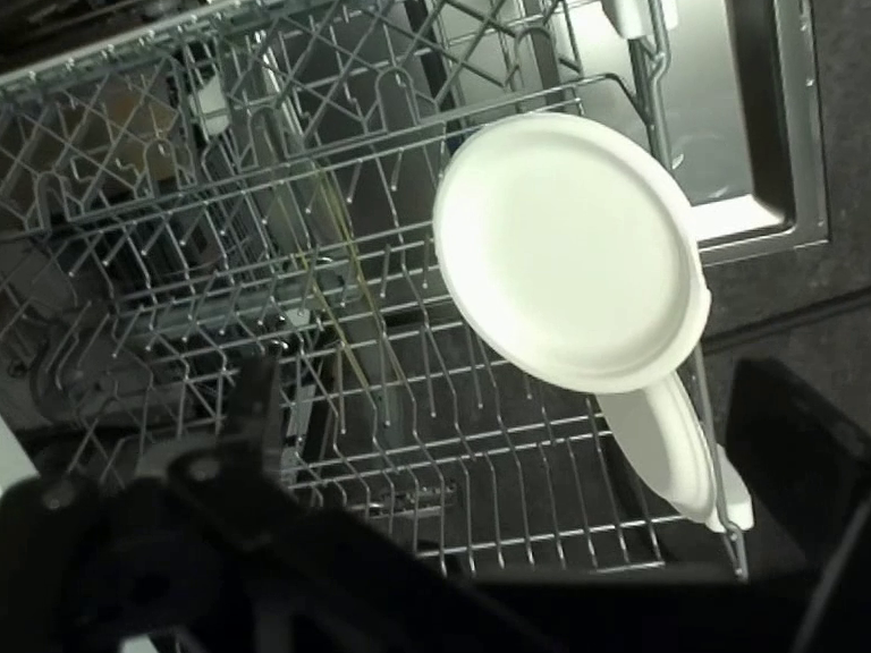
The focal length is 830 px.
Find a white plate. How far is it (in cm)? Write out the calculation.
Pixel: (563, 232)
Opposite edges: (535, 113), (600, 393)
Size in the image = sqrt((600 - 535)**2 + (393 - 113)**2) = 287 px
Actual size ~ 17.5 cm
Distance = focal length * actual size / size in the image = 830 * 17.5 / 287 = 50.6 cm
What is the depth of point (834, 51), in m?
1.083
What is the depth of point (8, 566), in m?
0.095
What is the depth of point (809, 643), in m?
0.075
